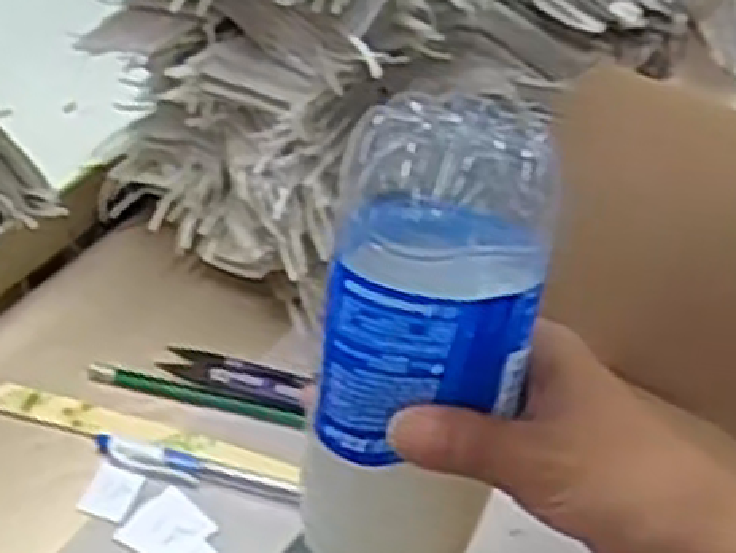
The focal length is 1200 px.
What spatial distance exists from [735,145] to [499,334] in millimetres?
243

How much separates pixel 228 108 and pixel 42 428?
0.607 ft

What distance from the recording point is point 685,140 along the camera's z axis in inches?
22.31

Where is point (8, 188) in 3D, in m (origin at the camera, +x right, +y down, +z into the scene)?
(-0.198, -0.049, 0.645)

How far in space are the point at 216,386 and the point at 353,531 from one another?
204mm

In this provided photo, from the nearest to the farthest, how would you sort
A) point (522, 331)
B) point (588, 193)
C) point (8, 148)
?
1. point (522, 331)
2. point (588, 193)
3. point (8, 148)

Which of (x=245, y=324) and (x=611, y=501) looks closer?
(x=611, y=501)

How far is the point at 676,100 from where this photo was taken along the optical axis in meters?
0.57

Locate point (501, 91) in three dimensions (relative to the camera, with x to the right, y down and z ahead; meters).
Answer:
(0.071, -0.100, 0.653)

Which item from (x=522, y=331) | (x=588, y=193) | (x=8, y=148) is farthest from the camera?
(x=8, y=148)

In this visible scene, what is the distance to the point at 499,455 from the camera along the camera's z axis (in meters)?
0.38

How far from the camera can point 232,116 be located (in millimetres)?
596

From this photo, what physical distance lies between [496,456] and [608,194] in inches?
8.78

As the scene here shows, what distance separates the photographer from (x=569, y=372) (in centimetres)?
41.1

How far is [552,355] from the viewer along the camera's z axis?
1.342 feet

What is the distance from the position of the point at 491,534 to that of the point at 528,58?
357mm

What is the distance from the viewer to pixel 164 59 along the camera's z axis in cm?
61.4

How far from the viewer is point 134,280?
66.5 cm

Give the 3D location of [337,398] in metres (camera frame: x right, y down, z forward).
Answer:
(-0.010, 0.038, 0.379)

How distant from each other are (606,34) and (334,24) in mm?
281

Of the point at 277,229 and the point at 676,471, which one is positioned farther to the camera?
the point at 277,229

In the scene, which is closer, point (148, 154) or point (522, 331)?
point (522, 331)

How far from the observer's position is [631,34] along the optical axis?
770mm
